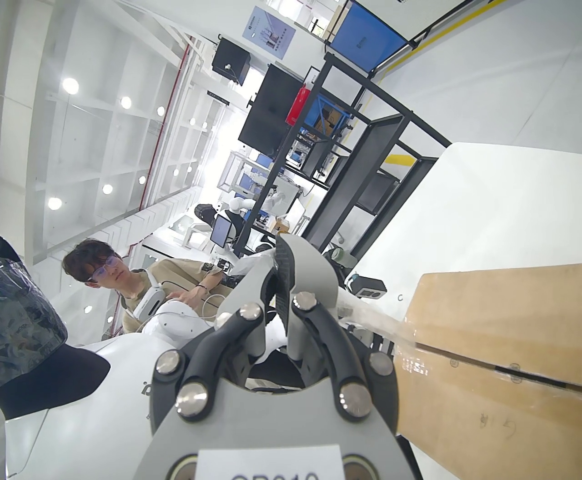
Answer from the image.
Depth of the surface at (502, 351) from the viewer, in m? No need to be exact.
0.22 m
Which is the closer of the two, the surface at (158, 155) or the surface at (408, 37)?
the surface at (408, 37)
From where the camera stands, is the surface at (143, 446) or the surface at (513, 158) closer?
the surface at (143, 446)
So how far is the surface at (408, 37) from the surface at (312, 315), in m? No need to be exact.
3.85 m
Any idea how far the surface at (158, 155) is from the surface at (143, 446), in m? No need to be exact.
5.48 m
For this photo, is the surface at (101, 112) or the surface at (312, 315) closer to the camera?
the surface at (312, 315)
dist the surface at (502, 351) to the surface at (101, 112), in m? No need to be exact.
4.91 m
